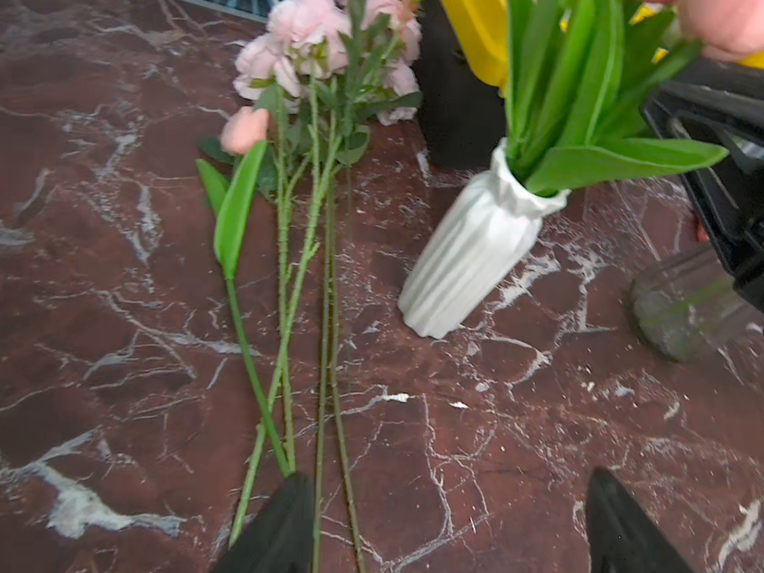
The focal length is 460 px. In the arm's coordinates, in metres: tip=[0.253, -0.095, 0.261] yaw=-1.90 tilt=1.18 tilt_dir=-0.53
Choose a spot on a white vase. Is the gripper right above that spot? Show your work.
White vase: pixel (487, 233)
Spot straight below the gripper: (267, 570)
Offset right in the picture ~ 0.079 m
Offset up in the picture ~ 0.160 m
Picture right, in the arm's axes = (cos(yaw), sin(yaw)) = (cos(-1.90), sin(-1.90)) = (-0.323, -0.946)
Picture up, in the arm's axes = (-sin(yaw), cos(yaw)) = (0.946, -0.323)
Move = offset right * picture right + offset up * picture up = 0.079 * (-0.323, -0.946) + 0.160 * (0.946, -0.323) = (0.126, -0.126) m
Goal = tip + move = (0.253, -0.095) + (0.126, -0.126) = (0.379, -0.221) m
Length of the move = sqrt(0.126**2 + (-0.126)**2) = 0.178 m
Lined up (within 0.02 m)? 0.178 >= 0.02, so no
